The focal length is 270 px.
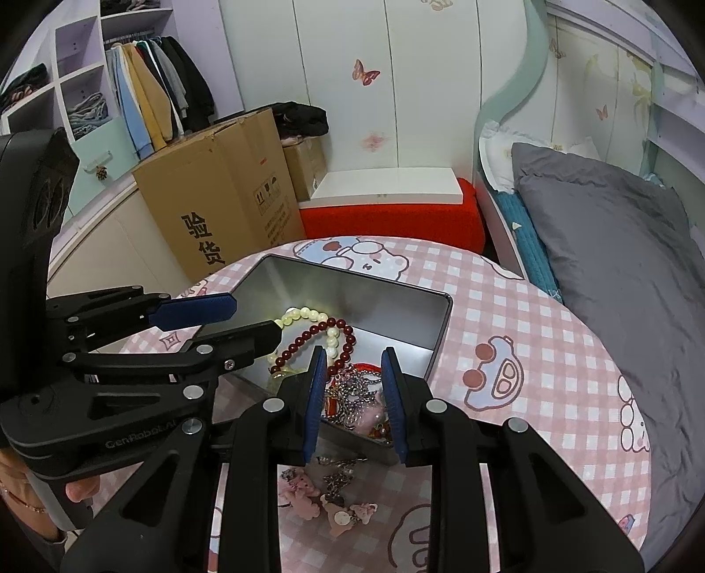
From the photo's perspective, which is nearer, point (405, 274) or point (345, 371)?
point (345, 371)

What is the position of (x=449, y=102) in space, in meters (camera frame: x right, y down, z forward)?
(0.439, -0.822, 0.950)

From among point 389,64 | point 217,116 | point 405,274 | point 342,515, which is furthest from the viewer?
point 217,116

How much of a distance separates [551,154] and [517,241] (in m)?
0.482

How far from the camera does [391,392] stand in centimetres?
9.4

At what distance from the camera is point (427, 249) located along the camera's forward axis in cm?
27.7

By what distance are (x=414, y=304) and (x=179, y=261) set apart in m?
1.062

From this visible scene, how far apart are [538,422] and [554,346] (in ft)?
0.230

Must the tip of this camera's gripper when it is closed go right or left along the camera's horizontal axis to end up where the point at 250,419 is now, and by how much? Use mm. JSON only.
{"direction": "left", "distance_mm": 31}

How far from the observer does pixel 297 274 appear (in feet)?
0.670

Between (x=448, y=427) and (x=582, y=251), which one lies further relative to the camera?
(x=582, y=251)

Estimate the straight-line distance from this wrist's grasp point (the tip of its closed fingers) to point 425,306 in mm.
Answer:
63

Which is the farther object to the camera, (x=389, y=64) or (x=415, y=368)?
(x=389, y=64)

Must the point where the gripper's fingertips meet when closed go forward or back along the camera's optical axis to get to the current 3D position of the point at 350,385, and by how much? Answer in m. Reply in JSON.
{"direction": "forward", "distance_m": 0.055}

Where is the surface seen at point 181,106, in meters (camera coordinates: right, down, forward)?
(-0.730, -0.780, 0.810)

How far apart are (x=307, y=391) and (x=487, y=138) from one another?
1287mm

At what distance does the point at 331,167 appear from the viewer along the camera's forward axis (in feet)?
4.229

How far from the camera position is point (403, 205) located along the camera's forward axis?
1.029 m

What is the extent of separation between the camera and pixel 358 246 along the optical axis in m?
0.296

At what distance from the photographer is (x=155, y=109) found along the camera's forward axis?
2.208 feet

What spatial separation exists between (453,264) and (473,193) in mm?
1060

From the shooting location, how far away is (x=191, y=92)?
2.717 ft

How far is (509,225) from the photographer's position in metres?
0.776

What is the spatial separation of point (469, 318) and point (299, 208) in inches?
40.30

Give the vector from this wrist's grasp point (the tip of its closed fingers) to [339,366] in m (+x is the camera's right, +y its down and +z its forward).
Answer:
(-0.010, 0.022, 0.068)

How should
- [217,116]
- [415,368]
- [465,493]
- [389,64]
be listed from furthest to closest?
[217,116], [389,64], [415,368], [465,493]

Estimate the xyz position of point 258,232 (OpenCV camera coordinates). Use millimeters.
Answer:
(-282, -167, 788)
